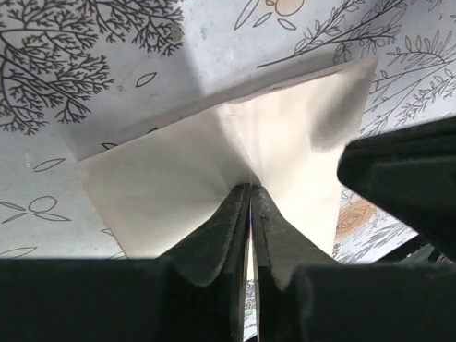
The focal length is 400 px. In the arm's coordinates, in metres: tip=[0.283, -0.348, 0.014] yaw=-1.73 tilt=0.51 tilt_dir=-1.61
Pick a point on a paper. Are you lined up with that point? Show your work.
Paper: pixel (269, 139)
Going straight down, the gripper lands at: (245, 190)
Gap right in the image ≈ 0.008 m
Gap up in the image ≈ 0.026 m
Image right, in the arm's axes = (cos(yaw), sin(yaw)) = (cos(-1.73), sin(-1.73)) = (-0.159, -0.987)
Image up, in the arm's axes = (-sin(yaw), cos(yaw)) = (0.987, -0.159)
Move = gap right × image right + gap up × image up = 0.008 × (-0.159, -0.987) + 0.026 × (0.987, -0.159) = (0.024, -0.012) m
New position = tip + move = (0.283, -0.348) + (0.024, -0.012) = (0.307, -0.360) m
Length of the move = √(0.024² + (-0.012)²) = 0.027 m
Lined up (within 0.02 m)? 0.027 ≥ 0.02, so no
